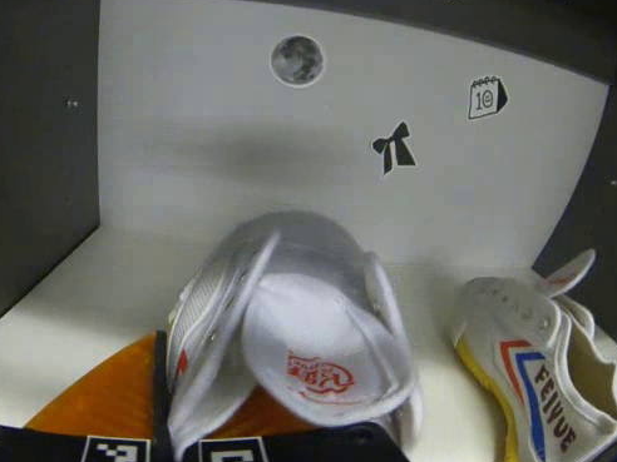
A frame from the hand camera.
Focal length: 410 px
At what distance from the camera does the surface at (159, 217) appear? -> 36.6 centimetres.
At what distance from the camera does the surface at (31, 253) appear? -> 22.4 centimetres.
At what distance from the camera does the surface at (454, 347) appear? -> 26.2 centimetres.
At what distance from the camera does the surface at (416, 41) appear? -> 27.7 centimetres.
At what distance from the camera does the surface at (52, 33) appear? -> 18.2 centimetres.
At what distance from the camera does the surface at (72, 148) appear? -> 26.2 centimetres.
